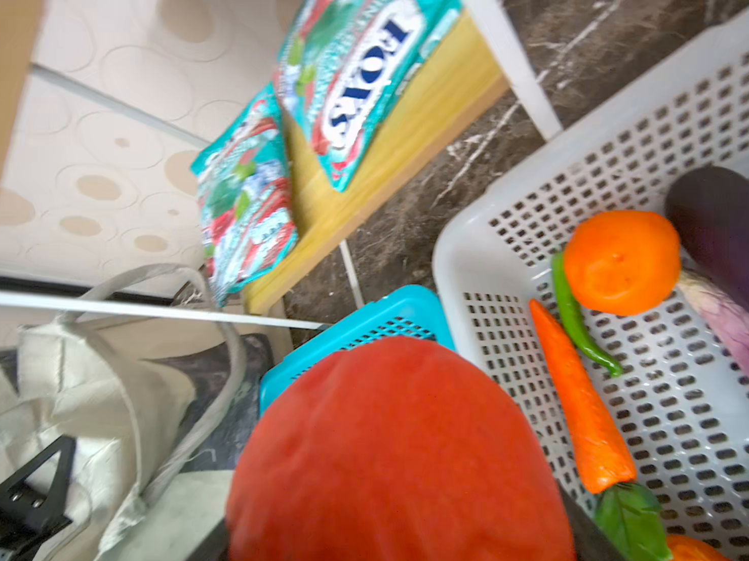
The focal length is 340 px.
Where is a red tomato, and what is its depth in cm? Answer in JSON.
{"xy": [403, 473], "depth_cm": 5.9}
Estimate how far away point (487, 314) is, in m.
0.271
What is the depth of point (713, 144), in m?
0.221
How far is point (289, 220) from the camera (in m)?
0.264
